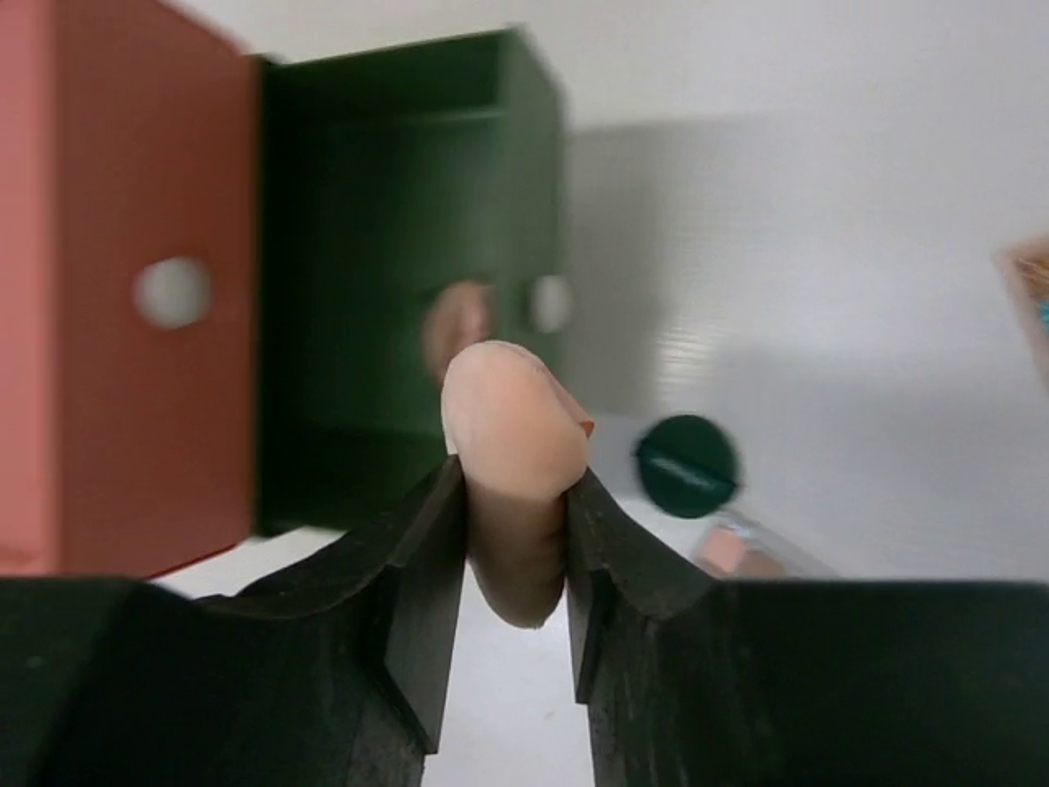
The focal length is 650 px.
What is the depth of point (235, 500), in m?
0.24
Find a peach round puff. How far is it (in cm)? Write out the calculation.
Pixel: (512, 445)
Opposite edges: (468, 492), (584, 469)
Span in the image = √((584 - 468)² + (492 - 469)²) = 118 px
Physical span ≈ 2.5 cm
Depth = focal length · physical span / span in the image = 650 · 2.5 / 118 = 13.8 cm
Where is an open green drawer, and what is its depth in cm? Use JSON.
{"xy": [412, 197], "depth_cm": 29.1}
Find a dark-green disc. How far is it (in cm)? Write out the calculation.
Pixel: (687, 461)
Opposite edges: (664, 419), (711, 512)
Span in the image = √((711 - 664)² + (512 - 419)²) = 104 px
Physical span ≈ 5.2 cm
Depth = focal length · physical span / span in the image = 650 · 5.2 / 104 = 32.5 cm
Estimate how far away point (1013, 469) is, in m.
0.28
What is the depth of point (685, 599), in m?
0.07
